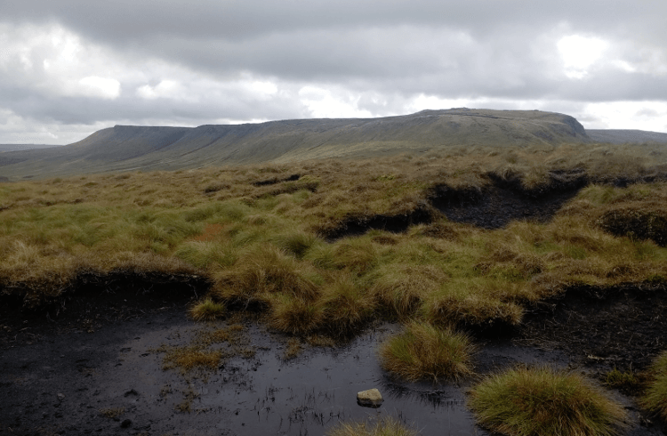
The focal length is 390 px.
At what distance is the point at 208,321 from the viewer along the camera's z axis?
10.3 metres

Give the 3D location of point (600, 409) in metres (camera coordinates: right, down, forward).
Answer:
(4.18, 3.00, 6.18)

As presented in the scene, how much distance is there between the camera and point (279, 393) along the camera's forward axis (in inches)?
293

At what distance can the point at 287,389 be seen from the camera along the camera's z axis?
24.8 feet

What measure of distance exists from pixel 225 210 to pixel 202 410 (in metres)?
14.5

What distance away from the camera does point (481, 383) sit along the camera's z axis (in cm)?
723

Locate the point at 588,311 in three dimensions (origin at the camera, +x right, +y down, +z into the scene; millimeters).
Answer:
(6156, 2267, 9531)

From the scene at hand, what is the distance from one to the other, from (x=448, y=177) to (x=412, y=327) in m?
15.2

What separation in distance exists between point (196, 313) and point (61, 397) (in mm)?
3584

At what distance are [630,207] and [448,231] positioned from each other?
259 inches

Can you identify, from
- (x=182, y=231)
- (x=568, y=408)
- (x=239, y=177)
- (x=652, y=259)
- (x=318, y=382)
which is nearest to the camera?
(x=568, y=408)

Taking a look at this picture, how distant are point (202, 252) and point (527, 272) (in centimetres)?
1043

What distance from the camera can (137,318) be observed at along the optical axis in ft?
34.2

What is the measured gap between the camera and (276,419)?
6.73 metres

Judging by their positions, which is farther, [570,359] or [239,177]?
[239,177]

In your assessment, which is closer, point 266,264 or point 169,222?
point 266,264

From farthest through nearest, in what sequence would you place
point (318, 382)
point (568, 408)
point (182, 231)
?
point (182, 231)
point (318, 382)
point (568, 408)

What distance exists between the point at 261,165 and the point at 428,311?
39.1 metres

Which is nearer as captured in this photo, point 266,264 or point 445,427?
point 445,427

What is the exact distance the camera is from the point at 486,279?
36.7 ft

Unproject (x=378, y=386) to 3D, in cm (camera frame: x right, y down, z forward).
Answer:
(87, 326, 763)

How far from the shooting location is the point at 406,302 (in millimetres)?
10516

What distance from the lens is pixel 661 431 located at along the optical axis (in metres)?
6.05
